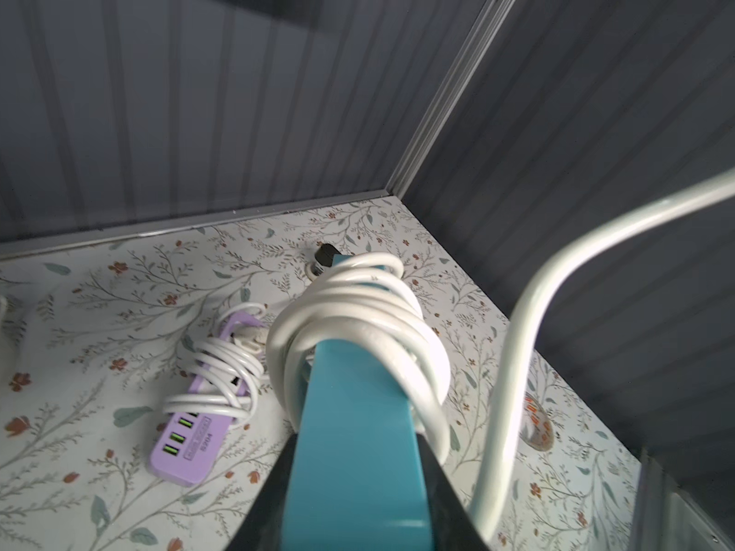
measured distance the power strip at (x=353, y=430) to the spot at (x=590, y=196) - 64.8 cm
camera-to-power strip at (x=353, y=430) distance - 7.5 cm
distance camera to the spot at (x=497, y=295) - 72.0 cm
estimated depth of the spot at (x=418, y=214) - 81.4 cm
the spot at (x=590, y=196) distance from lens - 56.3 cm
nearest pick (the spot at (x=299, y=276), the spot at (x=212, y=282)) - the spot at (x=212, y=282)
